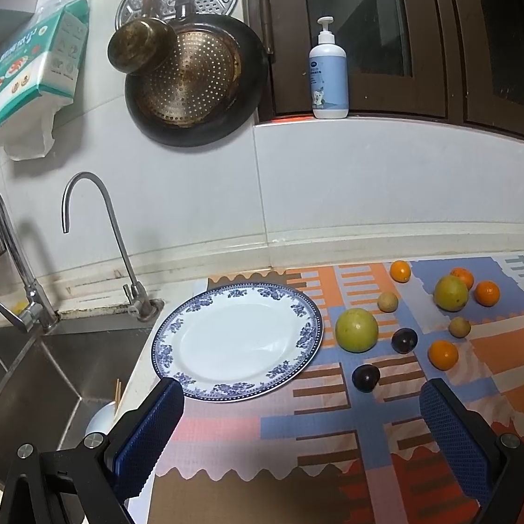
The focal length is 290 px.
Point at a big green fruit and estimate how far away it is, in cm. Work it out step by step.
Location: (357, 330)
Edges: (357, 308), (357, 353)
Size in the image = 353 − 308 = 45 px
Physical size ≈ 5.0 cm
Distance from the camera = focal length × physical size / size in the image = 290 × 5.0 / 45 = 32.2 cm
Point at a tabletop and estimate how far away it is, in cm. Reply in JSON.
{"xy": [517, 279], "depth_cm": 42.2}
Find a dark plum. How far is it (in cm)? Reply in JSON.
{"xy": [366, 377], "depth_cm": 26.7}
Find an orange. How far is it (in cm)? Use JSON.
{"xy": [443, 355], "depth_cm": 27.4}
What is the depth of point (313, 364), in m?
0.31
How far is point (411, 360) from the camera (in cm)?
30.1
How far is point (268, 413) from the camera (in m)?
0.26
